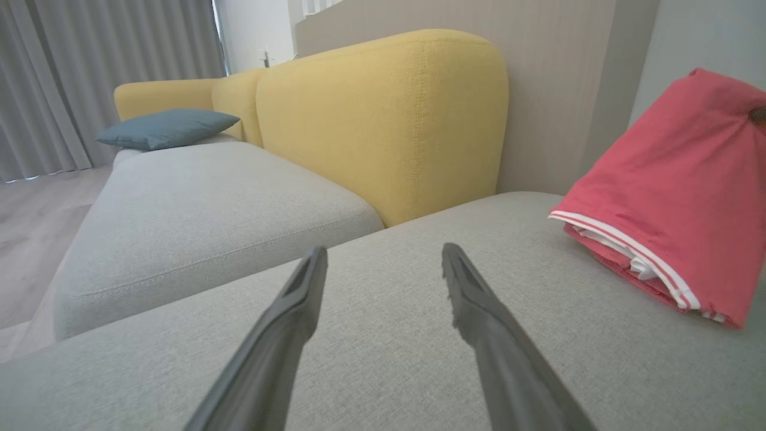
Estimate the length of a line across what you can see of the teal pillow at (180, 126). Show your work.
Actual size ~ 65.4 cm
Opposite edges: (97, 138), (238, 119)
Size in pixels = sqrt((238 - 97)**2 + (138 - 119)**2) = 142 px
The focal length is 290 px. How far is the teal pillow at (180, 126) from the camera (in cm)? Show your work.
Distance = focal length * actual size / size in pixels = 290 * 65.4 / 142 = 133.6 cm
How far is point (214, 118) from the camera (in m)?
1.452
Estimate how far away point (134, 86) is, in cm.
207.2
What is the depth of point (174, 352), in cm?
23.2
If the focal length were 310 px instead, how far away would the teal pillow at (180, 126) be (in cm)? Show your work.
Distance = focal length * actual size / size in pixels = 310 * 65.4 / 142 = 142.8 cm
